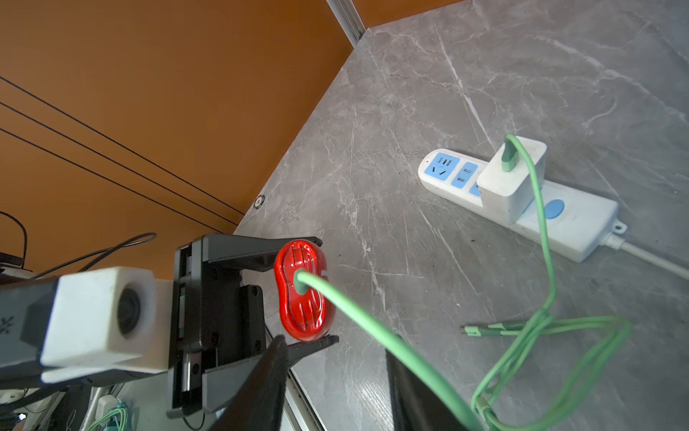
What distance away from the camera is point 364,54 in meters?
0.64

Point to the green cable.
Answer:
(373, 328)

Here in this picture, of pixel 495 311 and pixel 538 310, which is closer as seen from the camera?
pixel 538 310

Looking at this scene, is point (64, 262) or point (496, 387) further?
point (64, 262)

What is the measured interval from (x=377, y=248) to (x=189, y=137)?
501mm

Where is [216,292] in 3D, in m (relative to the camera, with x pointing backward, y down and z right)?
(-0.171, 0.054, -0.085)

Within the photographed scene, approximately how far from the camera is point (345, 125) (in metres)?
0.55

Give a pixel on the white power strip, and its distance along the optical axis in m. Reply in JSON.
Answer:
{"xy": [574, 219], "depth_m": 0.212}

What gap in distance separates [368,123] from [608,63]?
0.33 m

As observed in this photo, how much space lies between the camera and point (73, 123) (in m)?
0.45

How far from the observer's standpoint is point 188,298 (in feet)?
0.52

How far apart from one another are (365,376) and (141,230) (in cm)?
58.1

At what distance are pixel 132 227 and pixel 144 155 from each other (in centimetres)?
15.7

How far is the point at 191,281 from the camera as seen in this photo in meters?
0.16

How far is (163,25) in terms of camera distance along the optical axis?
48.1cm

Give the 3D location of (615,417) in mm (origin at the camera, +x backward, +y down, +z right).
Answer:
(-174, 139, 201)

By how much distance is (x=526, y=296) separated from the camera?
0.23m

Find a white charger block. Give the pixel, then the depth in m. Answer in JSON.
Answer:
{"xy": [510, 179], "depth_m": 0.205}

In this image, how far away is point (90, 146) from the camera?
18.55 inches

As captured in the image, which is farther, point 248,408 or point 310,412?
point 310,412
